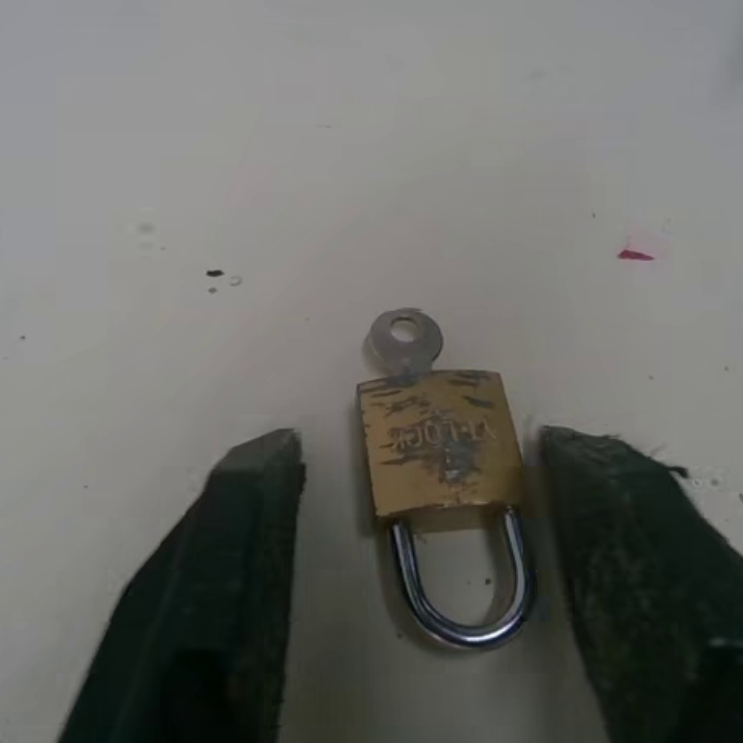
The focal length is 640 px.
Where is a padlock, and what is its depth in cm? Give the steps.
Location: (441, 445)
Edge pixels: (370, 489), (521, 467)
Apparent span = √((521 − 370)² + (489 − 467)²) = 153 px
Actual span ≈ 2.3 cm
Depth = focal length × actual span ÷ apparent span = 640 × 2.3 ÷ 153 = 9.6 cm
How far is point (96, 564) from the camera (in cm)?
9.5
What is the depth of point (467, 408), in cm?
10.0
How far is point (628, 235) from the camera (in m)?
0.13
